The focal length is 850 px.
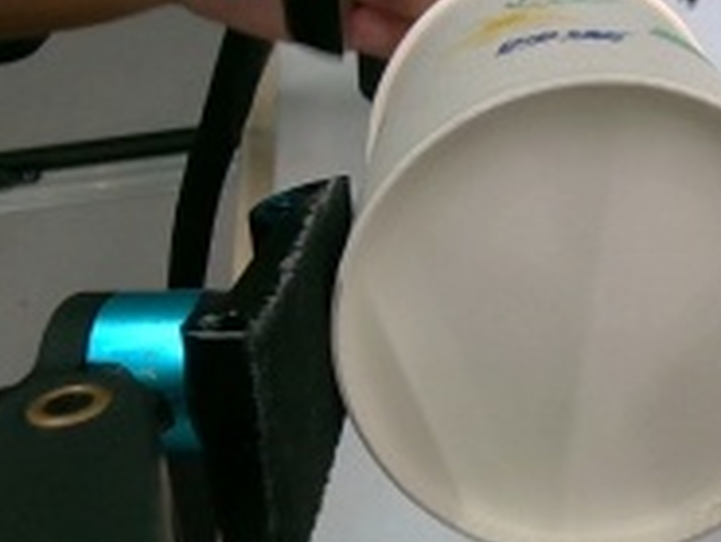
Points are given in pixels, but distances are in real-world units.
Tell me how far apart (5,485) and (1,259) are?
1460 mm

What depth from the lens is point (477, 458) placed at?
0.09m

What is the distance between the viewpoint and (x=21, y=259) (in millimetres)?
1419

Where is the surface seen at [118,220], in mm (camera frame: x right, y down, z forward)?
(-377, -81, 1450)

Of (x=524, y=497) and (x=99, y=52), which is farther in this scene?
(x=99, y=52)

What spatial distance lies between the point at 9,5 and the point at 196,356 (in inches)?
12.03

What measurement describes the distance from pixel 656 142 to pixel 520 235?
0.050 feet

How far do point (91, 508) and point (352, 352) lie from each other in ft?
0.10

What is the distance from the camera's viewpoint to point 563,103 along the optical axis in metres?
0.07

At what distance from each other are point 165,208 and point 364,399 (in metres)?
1.40

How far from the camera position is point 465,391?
86 millimetres

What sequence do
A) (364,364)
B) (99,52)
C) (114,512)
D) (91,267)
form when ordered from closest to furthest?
(114,512) → (364,364) → (91,267) → (99,52)

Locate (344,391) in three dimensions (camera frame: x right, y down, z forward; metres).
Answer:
(-0.001, 0.012, 0.088)

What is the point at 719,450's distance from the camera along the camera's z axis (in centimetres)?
8.4

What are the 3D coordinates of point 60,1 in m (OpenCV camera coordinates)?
(-0.107, -0.098, 0.335)

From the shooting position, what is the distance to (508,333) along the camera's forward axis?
83 mm

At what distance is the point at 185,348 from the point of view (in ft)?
0.24

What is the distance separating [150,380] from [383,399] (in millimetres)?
23

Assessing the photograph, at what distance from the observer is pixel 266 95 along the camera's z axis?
379 millimetres

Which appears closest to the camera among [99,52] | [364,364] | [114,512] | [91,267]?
[114,512]

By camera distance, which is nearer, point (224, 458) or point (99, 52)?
point (224, 458)

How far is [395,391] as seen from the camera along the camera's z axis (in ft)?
0.29

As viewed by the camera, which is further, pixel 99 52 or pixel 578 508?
pixel 99 52
